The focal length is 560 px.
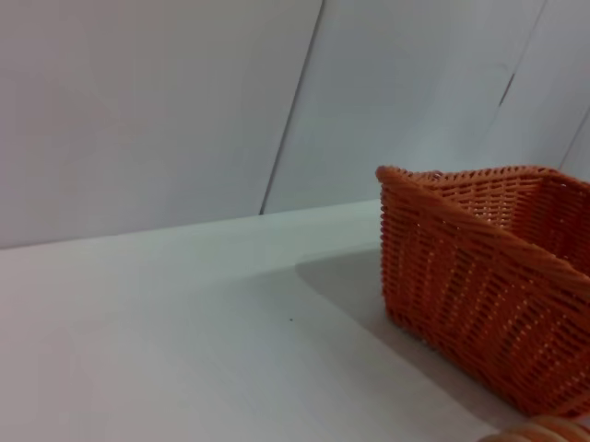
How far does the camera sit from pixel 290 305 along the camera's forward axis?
416 millimetres

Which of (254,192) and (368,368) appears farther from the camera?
(254,192)

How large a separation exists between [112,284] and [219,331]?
3.19 inches

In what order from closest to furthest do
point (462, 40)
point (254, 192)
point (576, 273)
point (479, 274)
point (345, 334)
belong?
point (576, 273) → point (479, 274) → point (345, 334) → point (254, 192) → point (462, 40)

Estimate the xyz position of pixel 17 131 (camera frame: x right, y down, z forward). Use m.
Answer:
(-0.165, -0.056, 0.344)

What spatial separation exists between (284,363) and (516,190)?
31.7cm

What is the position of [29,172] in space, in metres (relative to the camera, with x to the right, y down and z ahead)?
(-0.165, -0.033, 0.362)

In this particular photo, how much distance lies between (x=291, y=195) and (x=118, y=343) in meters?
0.262

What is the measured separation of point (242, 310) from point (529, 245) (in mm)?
189

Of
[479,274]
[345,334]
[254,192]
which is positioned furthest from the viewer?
[254,192]

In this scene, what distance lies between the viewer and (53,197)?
0.382 metres

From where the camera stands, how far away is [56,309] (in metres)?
0.341

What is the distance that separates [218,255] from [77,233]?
4.21 inches

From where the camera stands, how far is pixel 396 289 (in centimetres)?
41.5

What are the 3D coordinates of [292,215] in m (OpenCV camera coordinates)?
(0.004, -0.008, 0.560)

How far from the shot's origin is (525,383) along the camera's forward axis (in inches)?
13.95

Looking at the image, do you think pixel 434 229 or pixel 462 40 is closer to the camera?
pixel 434 229

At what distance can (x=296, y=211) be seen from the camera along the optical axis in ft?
1.875

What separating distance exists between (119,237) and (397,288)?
214 millimetres

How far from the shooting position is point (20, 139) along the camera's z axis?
34.8 cm

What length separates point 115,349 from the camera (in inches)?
12.74

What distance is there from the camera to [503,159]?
83.4 centimetres
